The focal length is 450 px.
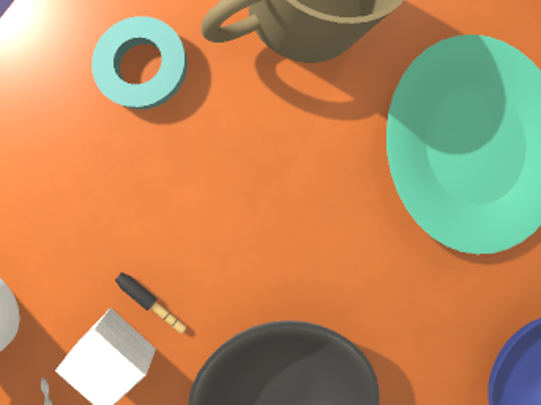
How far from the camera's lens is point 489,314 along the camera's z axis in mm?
338

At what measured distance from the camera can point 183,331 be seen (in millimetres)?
309

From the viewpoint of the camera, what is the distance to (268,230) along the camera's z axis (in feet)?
1.03

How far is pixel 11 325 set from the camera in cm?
29.1

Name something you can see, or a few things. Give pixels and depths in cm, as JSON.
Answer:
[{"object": "plug", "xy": [147, 300], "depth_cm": 30.2}, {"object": "bowl", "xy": [279, 401], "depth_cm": 32.6}, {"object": "plate", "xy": [477, 144], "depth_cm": 31.7}, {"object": "cube", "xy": [108, 361], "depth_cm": 26.9}]

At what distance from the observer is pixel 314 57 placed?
0.29m

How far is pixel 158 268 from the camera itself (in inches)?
12.26
